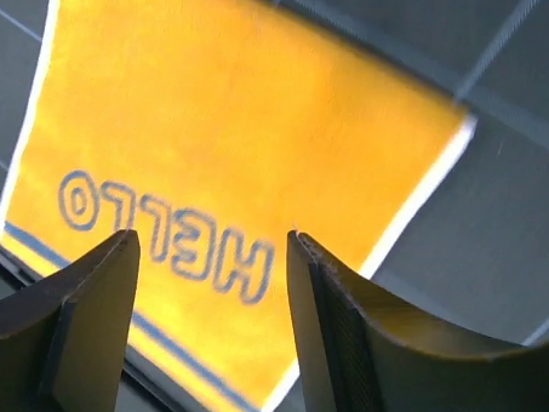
Input: Suppose you drive the end effector forward by 5.3 centimetres. Would you still come up short of the towel at [199, 119]?
Output: Yep
Input: The towel at [199, 119], left or right of the fingertips, and how much?
Output: 1.0 centimetres left
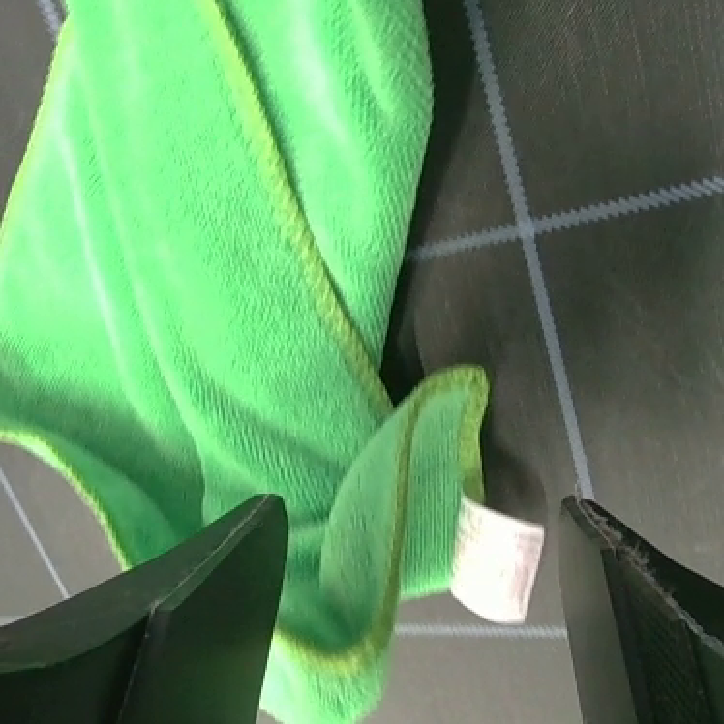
Input: Suppose you drive the end effector forward by 3 centimetres. Would you still come up short of the cloth at [173, 328]?
Output: Yep
Input: The cloth at [173, 328], left or right of the fingertips, and how much?
Output: 6.1 centimetres left
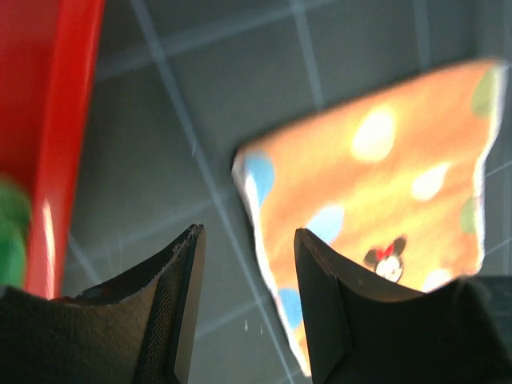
Input: Suppose you drive the end effector forward by 20 centimetres. Would you still come up short of the orange polka-dot towel at [379, 174]?
Output: Nope
Input: The red tray at [49, 36], left or right of the fingertips, and how much?
Output: 11.2 centimetres left
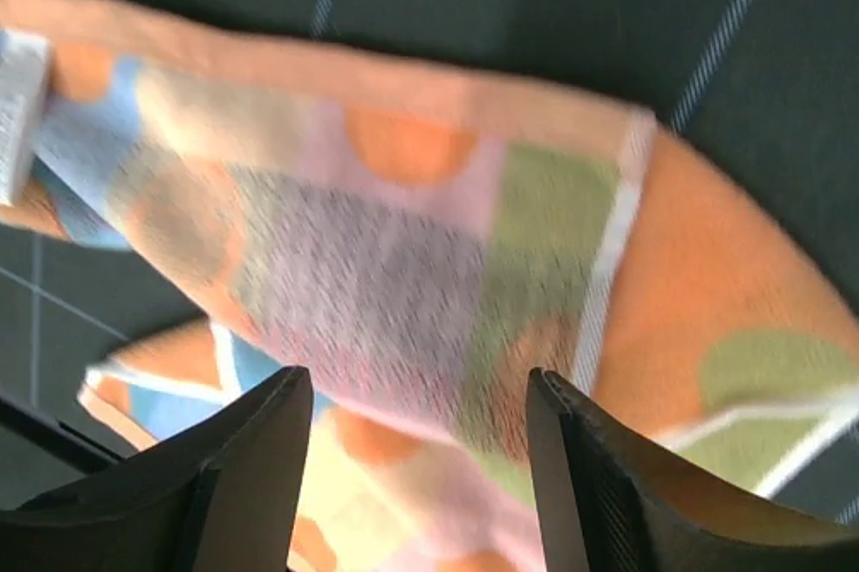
Input: Suppose you drive the end effector forward by 7 centimetres. Would you still come up short of the small white label at [9, 98]?
Output: Yep
Input: The small white label at [9, 98], left or right of the fingertips, and how much?
Output: 12.7 centimetres left
